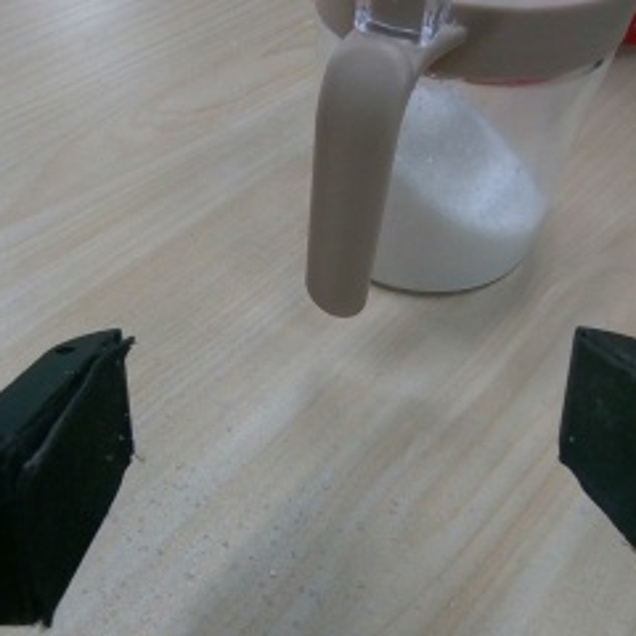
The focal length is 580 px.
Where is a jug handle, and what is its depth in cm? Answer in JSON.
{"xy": [377, 64], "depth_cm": 10.9}
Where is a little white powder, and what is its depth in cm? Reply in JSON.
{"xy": [467, 205], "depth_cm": 16.0}
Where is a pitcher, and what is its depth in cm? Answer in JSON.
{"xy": [441, 144], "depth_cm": 14.5}
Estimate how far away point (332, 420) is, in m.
0.159
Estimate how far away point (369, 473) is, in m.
0.150
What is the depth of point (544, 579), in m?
0.134
